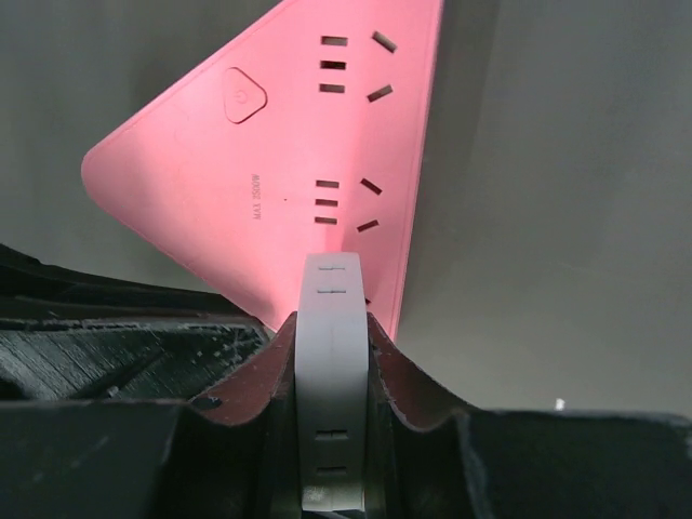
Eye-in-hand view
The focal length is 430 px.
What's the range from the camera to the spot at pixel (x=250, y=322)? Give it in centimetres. 15.1
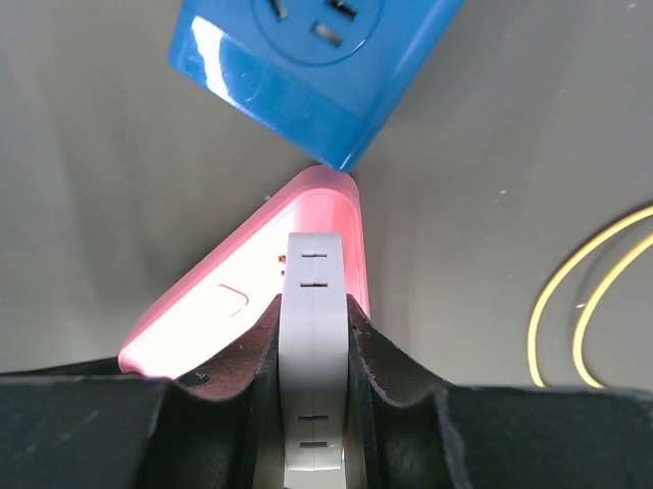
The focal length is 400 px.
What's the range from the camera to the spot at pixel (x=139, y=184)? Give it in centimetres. 19.2
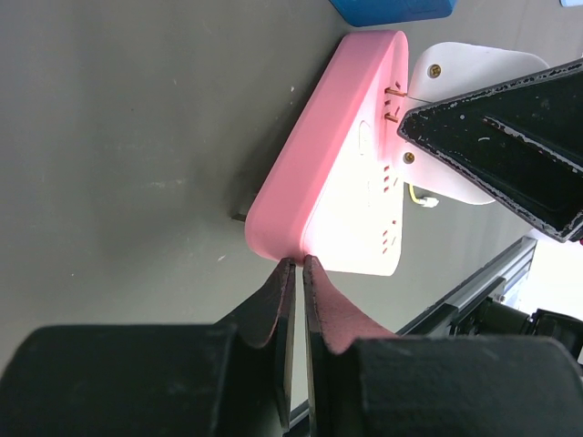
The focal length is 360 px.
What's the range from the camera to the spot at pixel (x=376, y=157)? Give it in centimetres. 18.4
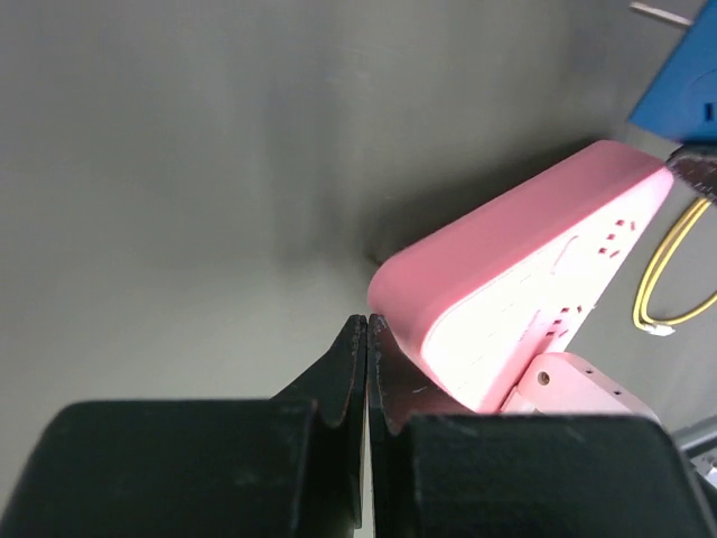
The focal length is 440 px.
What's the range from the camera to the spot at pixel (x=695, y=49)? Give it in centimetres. 10.6
